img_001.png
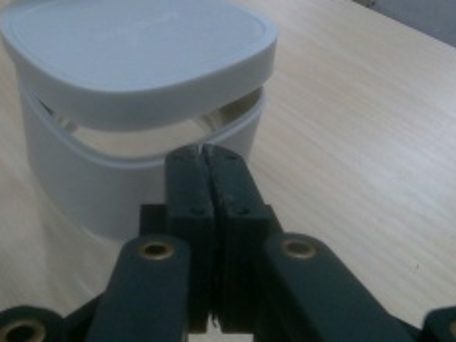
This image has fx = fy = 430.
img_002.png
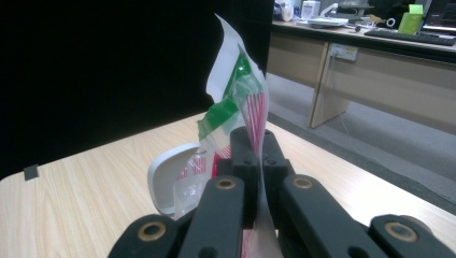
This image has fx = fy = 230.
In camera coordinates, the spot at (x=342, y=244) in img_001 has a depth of 24.2 cm.
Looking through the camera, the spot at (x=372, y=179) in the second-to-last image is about 28.3 cm away.
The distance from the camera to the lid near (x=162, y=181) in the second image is 23.7 cm.
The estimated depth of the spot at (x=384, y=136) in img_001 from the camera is 31.8 cm.
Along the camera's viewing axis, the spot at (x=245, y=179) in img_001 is 9.4 cm out.
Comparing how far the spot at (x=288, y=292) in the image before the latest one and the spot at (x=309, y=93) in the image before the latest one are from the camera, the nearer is the spot at (x=288, y=292) in the image before the latest one.
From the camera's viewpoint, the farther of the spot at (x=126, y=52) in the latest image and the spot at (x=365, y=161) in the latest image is the spot at (x=365, y=161) in the latest image.
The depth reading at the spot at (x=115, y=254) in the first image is 20.5 cm.
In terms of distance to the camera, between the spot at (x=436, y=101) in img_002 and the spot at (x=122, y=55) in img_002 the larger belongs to the spot at (x=436, y=101) in img_002.
